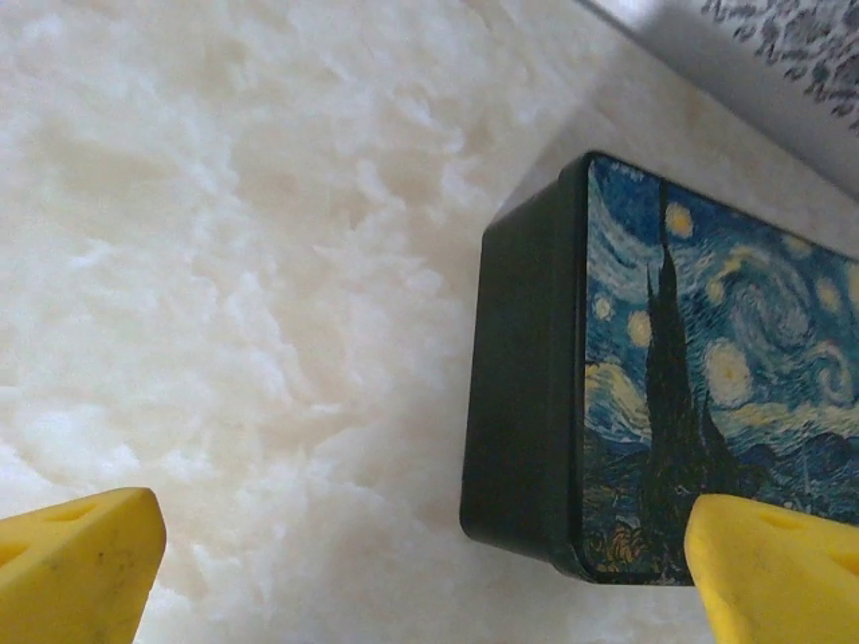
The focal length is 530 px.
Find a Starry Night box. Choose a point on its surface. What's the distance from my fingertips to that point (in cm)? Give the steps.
Where the fingertips would meet: at (425, 519), depth ≈ 9.4 cm
Starry Night box: at (666, 348), depth ≈ 22.6 cm
Ahead = object depth - fingertip depth = 22.6 - 9.4 = 13.2 cm
Right of the fingertips ≈ 10.5 cm
Down from the fingertips ≈ -2.5 cm
Straight-line distance = √(ahead² + right² + down²) = √(13.2² + 10.5² + (-2.5)²) = 17.1 cm
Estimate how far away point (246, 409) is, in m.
0.231
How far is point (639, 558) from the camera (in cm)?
19.6
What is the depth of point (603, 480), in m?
0.197
